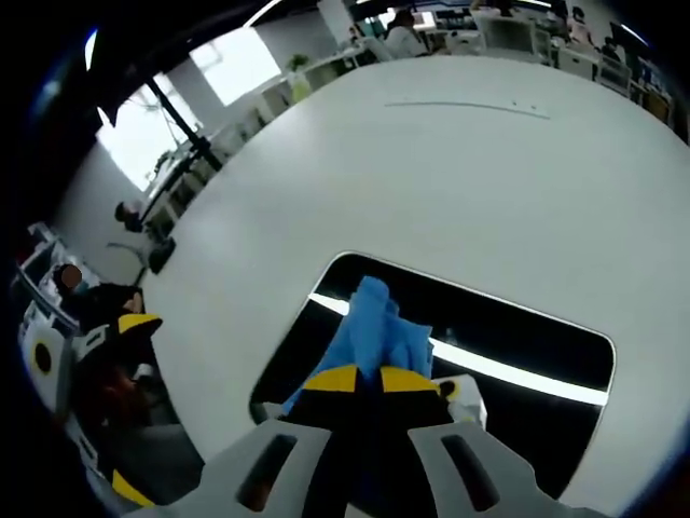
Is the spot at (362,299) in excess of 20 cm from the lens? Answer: no
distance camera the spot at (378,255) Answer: 18.0 cm or so.
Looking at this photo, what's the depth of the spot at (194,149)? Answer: The camera is 60.3 cm from the spot at (194,149).
